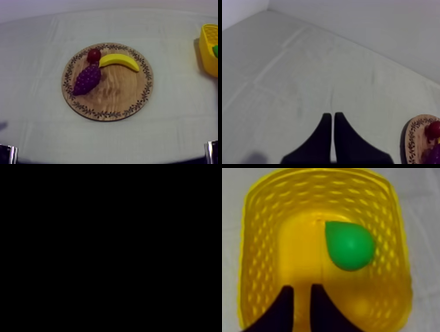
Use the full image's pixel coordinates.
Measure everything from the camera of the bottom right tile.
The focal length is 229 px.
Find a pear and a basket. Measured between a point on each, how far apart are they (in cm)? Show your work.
Pear: pixel (349, 244), depth ≈ 28.8 cm
Basket: pixel (262, 235), depth ≈ 28.3 cm
Difference in the image plane ≈ 11.0 cm
Depth difference = 28.8 − 28.3 = 0.5 cm
Distance = √(difference in the image plane² + depth difference²) = √(11.0² + 0.5²) = 11.0 cm
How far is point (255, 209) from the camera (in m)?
0.261
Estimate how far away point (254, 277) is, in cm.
24.7
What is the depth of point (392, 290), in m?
0.247
